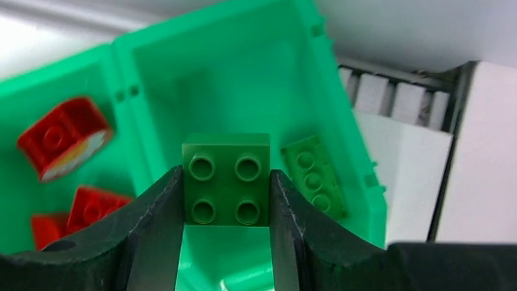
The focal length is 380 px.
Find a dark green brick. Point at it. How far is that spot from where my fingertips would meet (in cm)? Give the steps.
Where the fingertips would meet: at (227, 179), depth ≈ 14.9 cm
Dark green brick: at (225, 166), depth ≈ 13.8 cm
Ahead = object depth - fingertip depth = 13.8 - 14.9 = -1.1 cm
Right of the fingertips ≈ 0.0 cm
Down from the fingertips ≈ -0.6 cm
Distance = √(ahead² + right² + down²) = √((-1.1)² + 0.0² + (-0.6)²) = 1.3 cm
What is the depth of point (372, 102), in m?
0.307
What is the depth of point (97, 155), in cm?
29.9
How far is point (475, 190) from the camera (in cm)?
26.9
